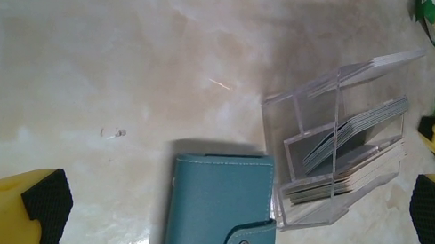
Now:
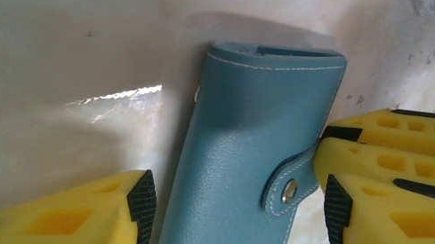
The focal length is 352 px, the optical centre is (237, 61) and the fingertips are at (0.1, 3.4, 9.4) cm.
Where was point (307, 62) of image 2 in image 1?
[239, 160]
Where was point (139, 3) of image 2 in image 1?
[131, 143]
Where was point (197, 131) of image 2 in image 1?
[173, 204]
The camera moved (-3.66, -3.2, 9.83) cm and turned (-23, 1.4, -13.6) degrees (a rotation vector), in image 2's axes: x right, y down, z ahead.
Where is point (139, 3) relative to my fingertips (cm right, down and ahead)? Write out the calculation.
Same point in image 1: (131, 143)
Lens distortion: small
Without the rotation = (131, 143) rotated by (23, -1.4, 13.6) degrees = (122, -28)
Disparity in y = -28 - 3 = -31 px
Pixels from centre = -28 - 61 = -89 px
Depth = (focal length * move down - pixels from centre * move ahead) / disparity = (352 * (-3.2) - (-89) * 9.83) / (-31) = (-1126.4 - (-874.87)) / (-31) = -251.53 / (-31) = 8.1 cm
Right of the camera = (x - centre x) * depth / focal length = (139 - 237) * 8.1 / 352 = -2.3 cm
Down from the camera = (y - centre y) * depth / focal length = (3 - 61) * 8.1 / 352 = -1.3 cm
Offset = (right, down, depth) - fingertips = (-2.3, -1.3, 8.1) - (0.1, 3.4, 9.4) = (-2.4, -4.7, -1.3) cm
Between the fingers? no
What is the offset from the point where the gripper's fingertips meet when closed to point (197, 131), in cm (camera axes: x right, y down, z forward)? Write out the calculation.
Same point in image 1: (173, 204)
Lens distortion: small
Without the rotation = (173, 204) rotated by (23, -1.4, 13.6) degrees = (155, 39)
Disparity in y = 39 - 131 = -92 px
Pixels from centre = 39 - 61 = -22 px
Depth = (focal length * move down - pixels from centre * move ahead) / disparity = (352 * (-3.2) - (-22) * 9.83) / (-92) = (-1126.4 - (-216.26)) / (-92) = -910.14 / (-92) = 9.9 cm
Right of the camera = (x - centre x) * depth / focal length = (197 - 237) * 9.9 / 352 = -1.1 cm
Down from the camera = (y - centre y) * depth / focal length = (131 - 61) * 9.9 / 352 = 2.0 cm
Offset = (right, down, depth) - fingertips = (-1.1, 2.0, 9.9) - (0.1, 3.4, 9.4) = (-1.2, -1.4, 0.5) cm
Between the fingers? maybe
